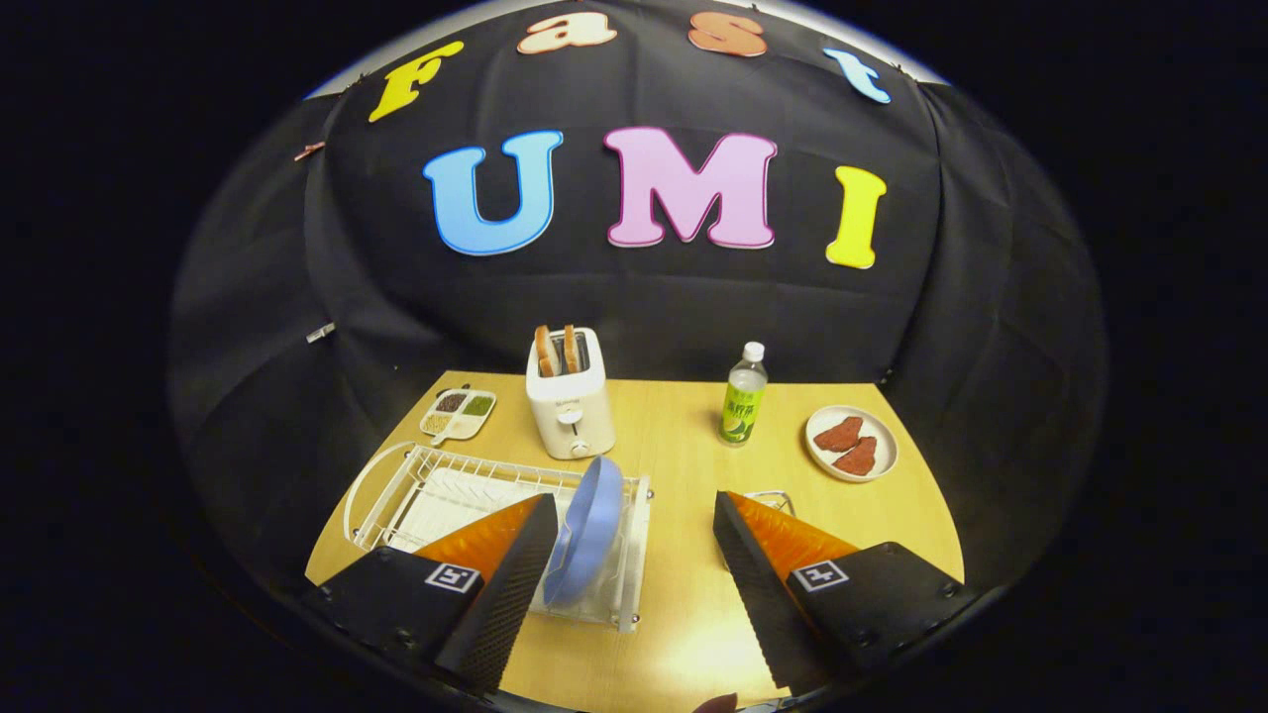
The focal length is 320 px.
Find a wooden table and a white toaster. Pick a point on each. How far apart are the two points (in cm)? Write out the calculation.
Wooden table: at (684, 465), depth ≈ 52.1 cm
White toaster: at (570, 397), depth ≈ 45.7 cm
Offset across the image ≈ 22.3 cm
Depth offset = 52.1 − 45.7 = 6.4 cm
Straight-line distance = √(offset across the image² + depth offset²) = √(22.3² + 6.4²) = 23.2 cm
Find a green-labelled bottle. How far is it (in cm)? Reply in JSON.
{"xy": [744, 397], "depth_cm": 48.3}
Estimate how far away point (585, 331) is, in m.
0.618
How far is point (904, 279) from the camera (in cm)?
65.2
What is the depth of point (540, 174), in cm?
51.6
